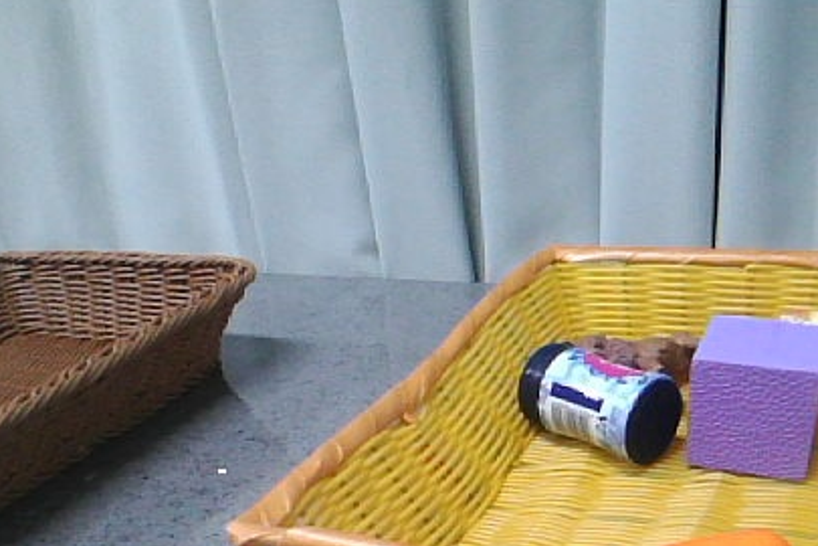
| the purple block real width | 59 millimeters |
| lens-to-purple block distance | 470 millimeters |
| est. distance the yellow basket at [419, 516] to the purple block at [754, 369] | 173 millimeters |
